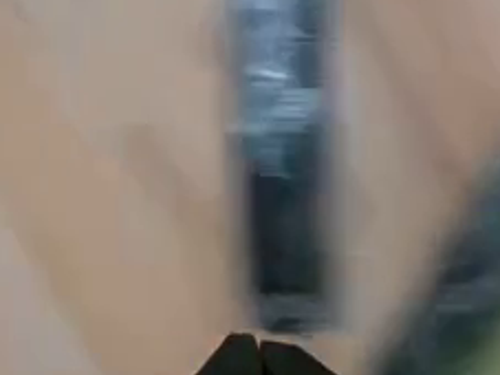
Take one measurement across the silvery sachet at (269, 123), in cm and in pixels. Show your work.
Actual size ~ 3.0 cm
Endpoints: (232, 123), (331, 123)
Size in pixels = 331 - 232 = 99 px
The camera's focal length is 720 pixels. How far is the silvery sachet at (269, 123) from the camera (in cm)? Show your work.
Depth = focal length * actual size / size in pixels = 720 * 3.0 / 99 = 21.8 cm
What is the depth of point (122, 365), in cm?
23.5
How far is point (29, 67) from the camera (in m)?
0.231
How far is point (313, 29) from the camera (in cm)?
21.5
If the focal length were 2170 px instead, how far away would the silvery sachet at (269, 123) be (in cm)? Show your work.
Depth = focal length * actual size / size in pixels = 2170 * 3.0 / 99 = 65.8 cm
